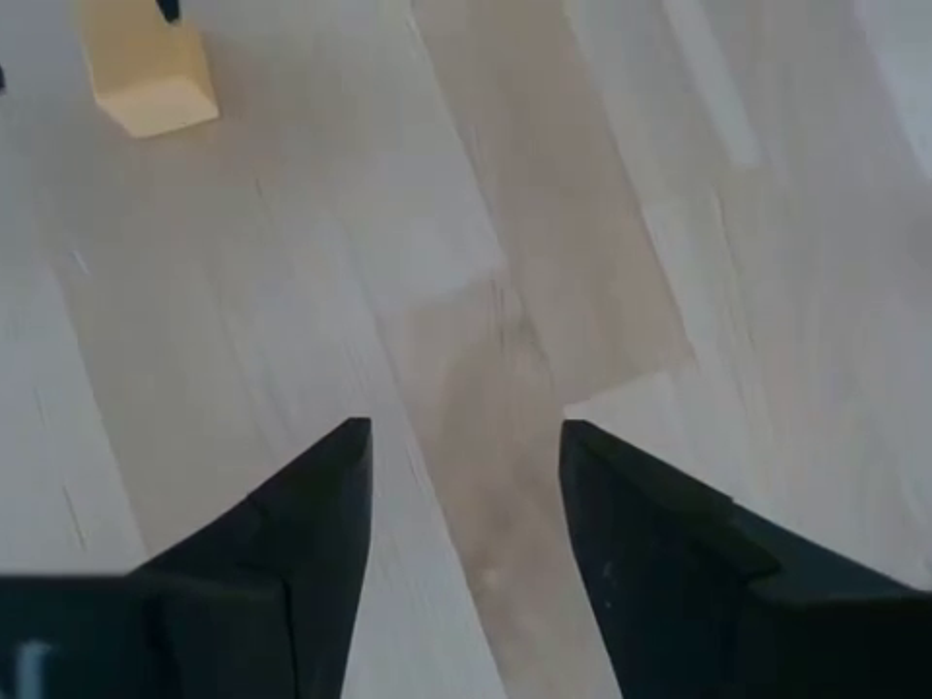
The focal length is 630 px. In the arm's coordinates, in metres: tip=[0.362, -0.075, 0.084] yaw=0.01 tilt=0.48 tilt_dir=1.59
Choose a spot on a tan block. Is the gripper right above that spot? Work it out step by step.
Tan block: at (146, 65)
Where the gripper would land: (437, 438)
Error right in the picture ~ -0.086 m
Error up in the picture ~ 0.109 m
Picture right, in the arm's axes = (cos(yaw), sin(yaw)) = (cos(0.01), sin(0.01)) = (1.000, 0.010)
Picture up, in the arm's axes = (-sin(yaw), cos(yaw)) = (-0.010, 1.000)
Move = error right * picture right + error up * picture up = -0.086 * (1.000, 0.010) + 0.109 * (-0.010, 1.000) = (-0.087, 0.108) m
New position = tip + move = (0.362, -0.075) + (-0.087, 0.108) = (0.275, 0.033) m
Distance to move = sqrt((-0.087)**2 + 0.108**2) = 0.139 m
Lined up (within 0.02 m)? 0.139 >= 0.02, so no
